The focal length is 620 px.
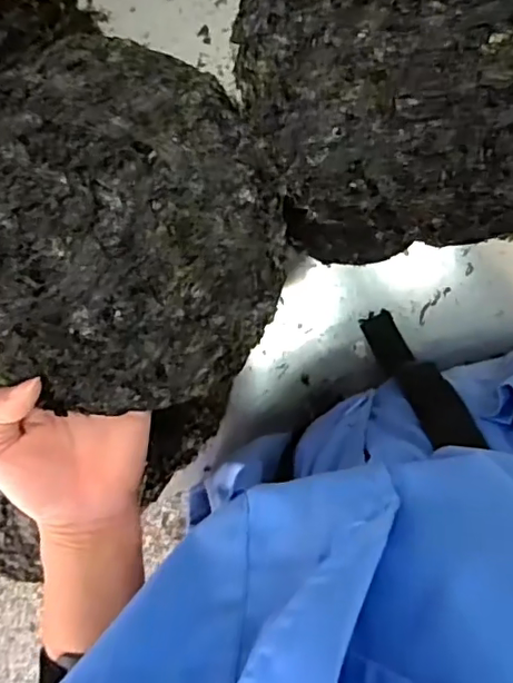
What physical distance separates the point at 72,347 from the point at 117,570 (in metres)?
0.128

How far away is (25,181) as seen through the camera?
1.077 ft

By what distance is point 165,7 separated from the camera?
567 millimetres

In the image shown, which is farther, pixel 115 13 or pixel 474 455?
pixel 115 13

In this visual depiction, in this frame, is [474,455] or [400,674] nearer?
[400,674]

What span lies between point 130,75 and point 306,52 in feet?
0.315

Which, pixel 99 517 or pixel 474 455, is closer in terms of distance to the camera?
pixel 474 455

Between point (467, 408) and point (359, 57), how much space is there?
230 millimetres

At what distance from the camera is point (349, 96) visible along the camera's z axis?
30.2 centimetres

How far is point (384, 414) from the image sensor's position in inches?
16.52

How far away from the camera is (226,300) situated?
340 millimetres

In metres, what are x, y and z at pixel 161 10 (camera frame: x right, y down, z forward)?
(-0.087, -0.315, 0.567)

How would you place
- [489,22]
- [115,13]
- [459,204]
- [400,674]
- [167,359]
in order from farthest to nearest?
[115,13], [167,359], [459,204], [489,22], [400,674]

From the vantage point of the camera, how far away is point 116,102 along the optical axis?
1.074 feet

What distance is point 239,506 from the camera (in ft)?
1.032

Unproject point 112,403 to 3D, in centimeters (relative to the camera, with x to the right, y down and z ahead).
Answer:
(-7.5, 3.1, 34.5)

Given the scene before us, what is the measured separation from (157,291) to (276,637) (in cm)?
18.8

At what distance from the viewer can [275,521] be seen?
294 millimetres

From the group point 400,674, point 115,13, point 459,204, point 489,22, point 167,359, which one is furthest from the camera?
point 115,13

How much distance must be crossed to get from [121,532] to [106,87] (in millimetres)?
244

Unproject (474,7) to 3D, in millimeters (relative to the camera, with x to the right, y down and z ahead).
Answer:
(104, -160, 273)

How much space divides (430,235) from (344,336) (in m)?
0.279

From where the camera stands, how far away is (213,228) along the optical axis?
13.27 inches
